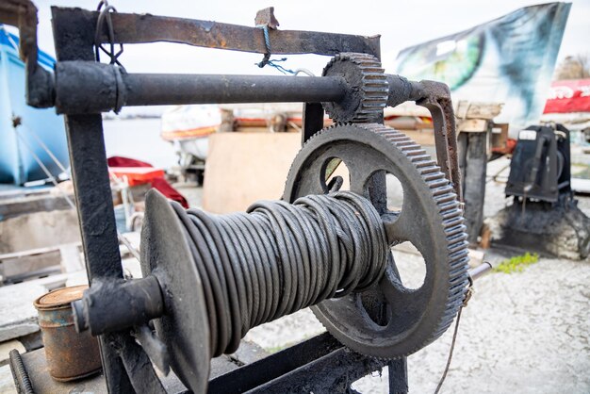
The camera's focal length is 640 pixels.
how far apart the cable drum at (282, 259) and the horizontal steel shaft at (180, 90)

32.2 centimeters

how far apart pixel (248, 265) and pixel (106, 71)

36.8 centimeters

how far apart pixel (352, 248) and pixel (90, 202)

44.7 centimeters

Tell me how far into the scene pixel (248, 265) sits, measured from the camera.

101.8 centimeters

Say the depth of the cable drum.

105.9 centimeters

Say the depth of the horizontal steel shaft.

101.1 centimeters

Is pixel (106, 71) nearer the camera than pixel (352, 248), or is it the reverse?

pixel (106, 71)

